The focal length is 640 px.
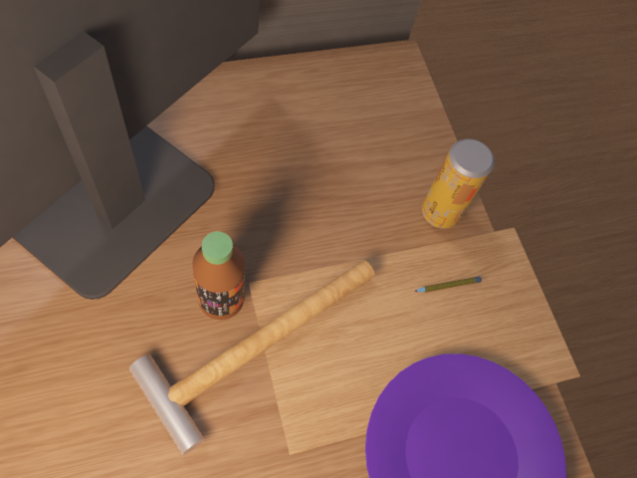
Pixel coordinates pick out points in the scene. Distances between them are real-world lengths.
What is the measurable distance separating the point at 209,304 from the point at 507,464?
0.373 metres

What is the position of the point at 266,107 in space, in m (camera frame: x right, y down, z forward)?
(-0.073, -0.185, 0.891)

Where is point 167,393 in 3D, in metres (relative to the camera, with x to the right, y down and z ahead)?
(-0.160, 0.164, 0.676)

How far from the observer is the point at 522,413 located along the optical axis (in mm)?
721

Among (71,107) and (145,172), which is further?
(145,172)

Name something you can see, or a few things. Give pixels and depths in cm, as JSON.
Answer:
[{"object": "bottle", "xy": [219, 276], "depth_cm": 64.8}, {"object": "pen", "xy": [450, 284], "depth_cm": 78.8}, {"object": "can", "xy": [457, 182], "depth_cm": 73.5}, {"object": "monitor", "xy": [88, 128], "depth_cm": 60.9}]

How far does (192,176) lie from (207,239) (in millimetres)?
210

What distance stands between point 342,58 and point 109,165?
0.417 metres

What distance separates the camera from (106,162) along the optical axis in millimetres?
671

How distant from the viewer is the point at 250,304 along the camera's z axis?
76.0 cm

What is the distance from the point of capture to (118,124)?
2.123ft

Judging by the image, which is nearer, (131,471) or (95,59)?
(95,59)

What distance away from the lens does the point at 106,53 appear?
606 millimetres

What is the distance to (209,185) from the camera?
814 millimetres

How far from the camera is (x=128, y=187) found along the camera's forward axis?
742 mm

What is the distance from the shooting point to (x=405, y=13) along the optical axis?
3.215ft

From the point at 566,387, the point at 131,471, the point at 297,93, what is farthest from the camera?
the point at 566,387

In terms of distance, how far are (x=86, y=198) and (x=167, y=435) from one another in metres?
0.308
